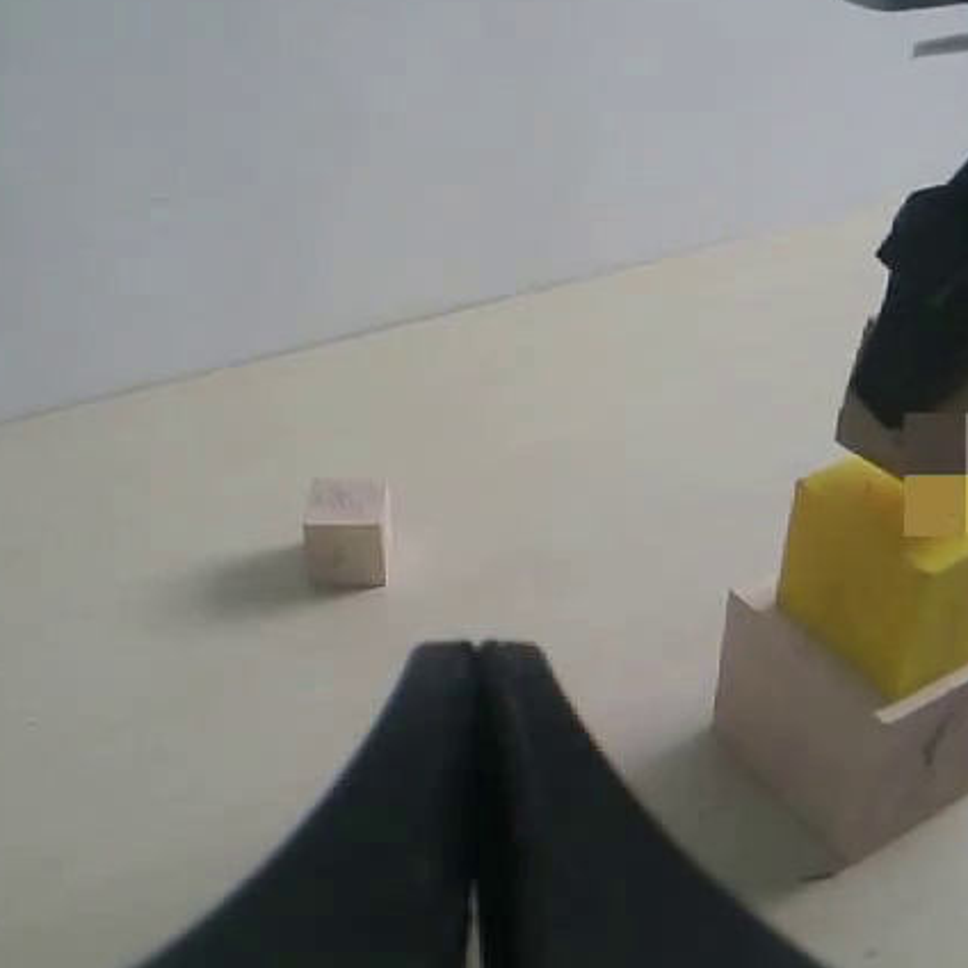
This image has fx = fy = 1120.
> Is the yellow cube at pixel (907,608) lost if only the right half of the frame is kept? Format: JSON
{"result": "no"}
> To nest the medium-small cube at pixel (350,510) onto the yellow cube at pixel (907,608), which horizontal direction must the medium-small cube at pixel (350,510) move as the camera sees it: left or right? Format: JSON
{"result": "right"}
> Dragging both straight at the camera, does the medium-small cube at pixel (350,510) reach it after the yellow cube at pixel (907,608)? Format: JSON
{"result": "yes"}
